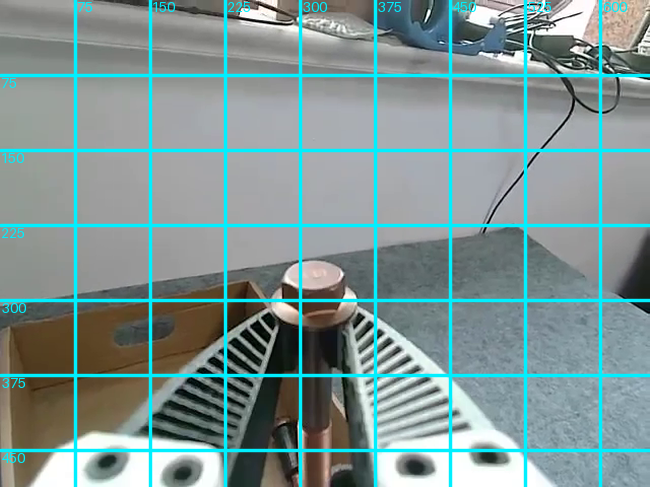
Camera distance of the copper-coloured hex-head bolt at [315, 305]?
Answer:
Somewhere near 4.4 in.
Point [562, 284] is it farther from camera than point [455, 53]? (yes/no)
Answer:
yes
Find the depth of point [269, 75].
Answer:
About 17.2 in.
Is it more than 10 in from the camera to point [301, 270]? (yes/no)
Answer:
no
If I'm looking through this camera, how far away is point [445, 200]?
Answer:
Around 25.6 in.
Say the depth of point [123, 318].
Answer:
Its depth is about 13.7 in.
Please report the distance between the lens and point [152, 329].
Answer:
It's roughly 15.5 in from the lens.
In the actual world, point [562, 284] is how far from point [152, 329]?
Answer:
Around 21.2 in, point to point.
